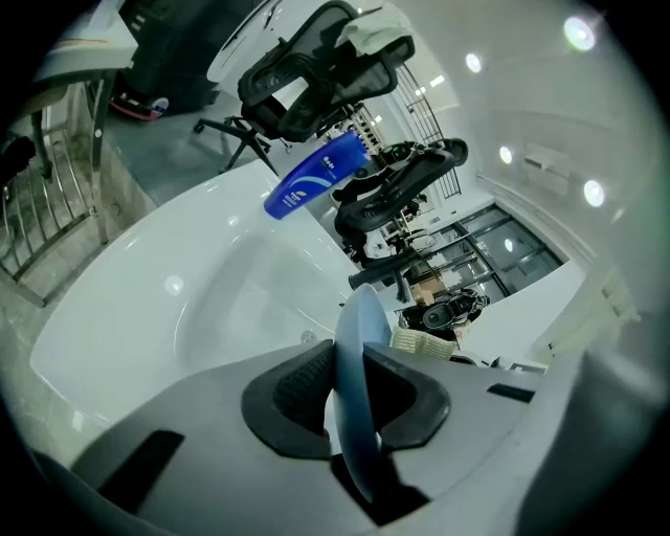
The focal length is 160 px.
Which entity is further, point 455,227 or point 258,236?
point 455,227

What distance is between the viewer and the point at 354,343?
0.325ft

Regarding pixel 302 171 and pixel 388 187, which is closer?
pixel 302 171

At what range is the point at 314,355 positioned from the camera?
0.283ft

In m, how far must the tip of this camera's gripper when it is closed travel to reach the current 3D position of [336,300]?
0.263

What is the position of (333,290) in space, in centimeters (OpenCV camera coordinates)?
(-1.1, 5.6, 35.6)

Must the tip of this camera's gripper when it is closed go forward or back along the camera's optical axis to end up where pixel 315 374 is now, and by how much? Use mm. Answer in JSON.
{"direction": "back", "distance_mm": 25}

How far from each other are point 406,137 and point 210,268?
5.977 metres

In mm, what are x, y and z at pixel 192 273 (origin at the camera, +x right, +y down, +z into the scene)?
(-145, 8, 124)

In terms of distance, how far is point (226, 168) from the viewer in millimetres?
698

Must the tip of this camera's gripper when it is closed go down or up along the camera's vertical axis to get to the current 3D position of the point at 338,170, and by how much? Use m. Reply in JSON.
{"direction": "up", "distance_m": 0.187}

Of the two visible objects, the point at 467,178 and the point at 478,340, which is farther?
the point at 467,178

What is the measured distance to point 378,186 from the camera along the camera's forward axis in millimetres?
858

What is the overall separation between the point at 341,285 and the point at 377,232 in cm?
51.9

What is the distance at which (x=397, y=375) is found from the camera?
66 millimetres

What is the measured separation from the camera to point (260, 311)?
279mm

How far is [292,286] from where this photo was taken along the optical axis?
0.323 meters

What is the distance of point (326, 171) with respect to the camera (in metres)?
0.198

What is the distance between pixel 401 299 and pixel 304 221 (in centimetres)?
25.9

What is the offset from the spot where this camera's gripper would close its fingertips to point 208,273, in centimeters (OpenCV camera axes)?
(-14.7, -4.5, 3.2)

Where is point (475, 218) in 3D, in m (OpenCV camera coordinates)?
(4.784, -1.671, 4.359)

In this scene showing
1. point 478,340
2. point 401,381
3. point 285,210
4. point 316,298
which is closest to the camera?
point 401,381

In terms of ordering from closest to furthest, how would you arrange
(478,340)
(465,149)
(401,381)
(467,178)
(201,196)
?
1. (401,381)
2. (201,196)
3. (465,149)
4. (478,340)
5. (467,178)

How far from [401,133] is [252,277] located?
5.892 meters

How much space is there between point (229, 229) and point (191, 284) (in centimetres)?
8.7

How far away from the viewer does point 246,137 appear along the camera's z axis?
2.477 feet

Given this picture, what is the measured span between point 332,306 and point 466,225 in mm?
6172
